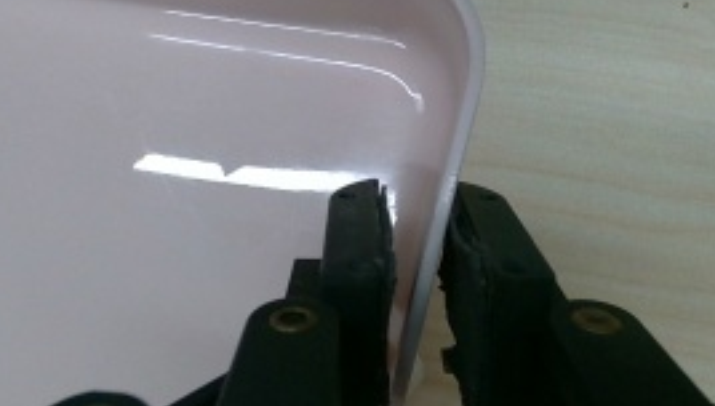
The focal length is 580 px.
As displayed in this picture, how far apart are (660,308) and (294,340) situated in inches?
5.84

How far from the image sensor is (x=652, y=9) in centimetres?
18.5

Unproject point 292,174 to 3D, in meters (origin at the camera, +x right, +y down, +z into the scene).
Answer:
(-0.017, -0.007, 0.153)

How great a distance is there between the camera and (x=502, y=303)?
7.4 centimetres

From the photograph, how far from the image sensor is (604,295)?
180mm

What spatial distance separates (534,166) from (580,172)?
1.4 cm

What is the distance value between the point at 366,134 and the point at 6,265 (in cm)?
10.8

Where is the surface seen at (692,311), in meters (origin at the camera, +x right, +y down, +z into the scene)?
(0.101, 0.033, 0.174)

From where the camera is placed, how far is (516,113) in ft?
0.632

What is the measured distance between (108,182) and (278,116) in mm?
52

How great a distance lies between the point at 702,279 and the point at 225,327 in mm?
140

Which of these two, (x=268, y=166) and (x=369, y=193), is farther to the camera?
(x=268, y=166)

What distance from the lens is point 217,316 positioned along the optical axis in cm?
14.7

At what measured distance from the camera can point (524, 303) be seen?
7.4 cm

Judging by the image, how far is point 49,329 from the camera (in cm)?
15.7

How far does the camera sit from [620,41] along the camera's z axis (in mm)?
187

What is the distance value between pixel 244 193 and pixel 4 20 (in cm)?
9.6

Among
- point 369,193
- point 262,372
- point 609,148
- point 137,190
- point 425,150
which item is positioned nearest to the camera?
point 262,372

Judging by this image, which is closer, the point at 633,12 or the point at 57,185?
the point at 57,185

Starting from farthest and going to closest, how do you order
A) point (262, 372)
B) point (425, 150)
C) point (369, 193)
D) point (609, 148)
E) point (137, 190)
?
point (609, 148) > point (137, 190) > point (425, 150) > point (369, 193) > point (262, 372)

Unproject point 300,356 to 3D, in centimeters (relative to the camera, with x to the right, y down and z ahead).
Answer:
(-0.6, 1.7, 6.5)

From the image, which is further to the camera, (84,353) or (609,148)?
(609,148)

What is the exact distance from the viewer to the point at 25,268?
0.163 m
